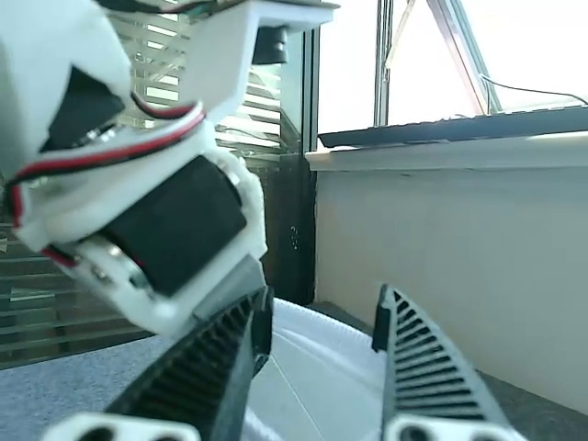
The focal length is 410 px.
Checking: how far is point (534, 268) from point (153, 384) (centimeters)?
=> 42.6
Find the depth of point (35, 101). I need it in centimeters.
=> 8.4
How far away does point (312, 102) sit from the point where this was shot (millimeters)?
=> 702
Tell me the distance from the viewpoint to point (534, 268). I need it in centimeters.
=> 42.0
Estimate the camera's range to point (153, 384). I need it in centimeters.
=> 8.4
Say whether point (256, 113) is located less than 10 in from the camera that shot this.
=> no
